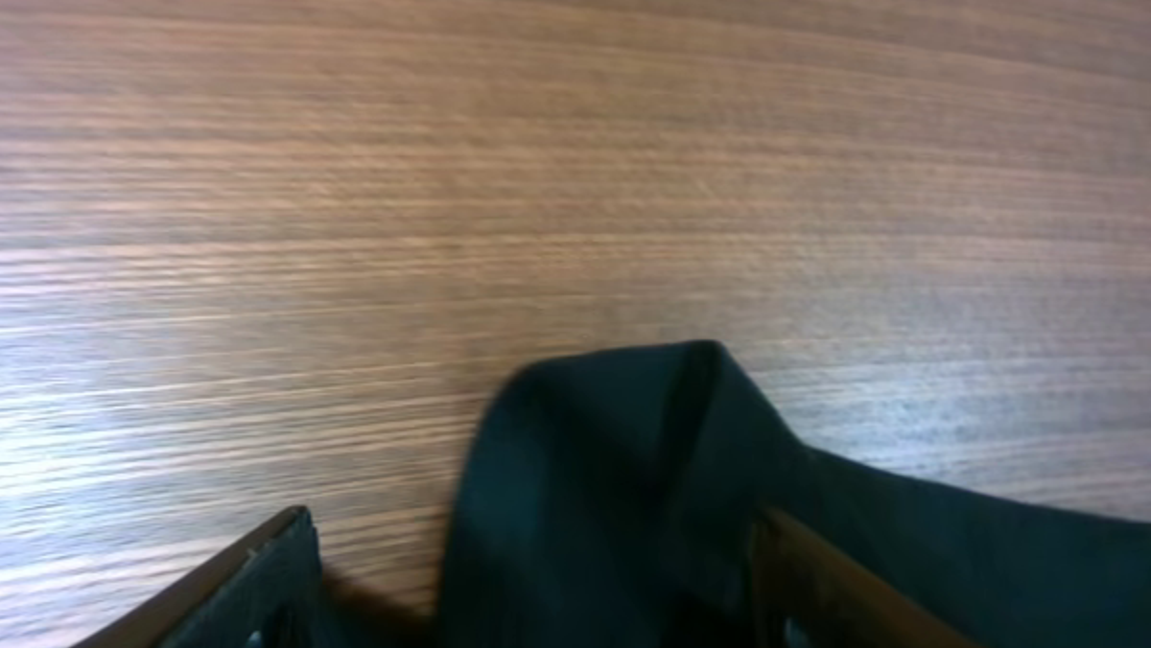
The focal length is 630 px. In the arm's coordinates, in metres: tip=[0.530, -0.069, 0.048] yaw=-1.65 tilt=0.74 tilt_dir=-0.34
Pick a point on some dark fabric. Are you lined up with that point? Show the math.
Dark fabric: pixel (637, 447)
Going straight down, the gripper lands at: (479, 517)
Error right in the image ≈ 0.041 m
Error up in the image ≈ 0.017 m
Image right, in the arm's axes = (cos(yaw), sin(yaw)) = (cos(-1.65), sin(-1.65)) = (-0.079, -0.997)
Image up, in the arm's axes = (-sin(yaw), cos(yaw)) = (0.997, -0.079)
Move = error right * image right + error up * image up = 0.041 * (-0.079, -0.997) + 0.017 * (0.997, -0.079) = (0.014, -0.042) m
Target = tip + move = (0.530, -0.069) + (0.014, -0.042) = (0.544, -0.111) m
Distance to move = sqrt(0.014^2 + (-0.042)^2) = 0.044 m
Lined up (within 0.02 m)? 0.044 >= 0.02, so no
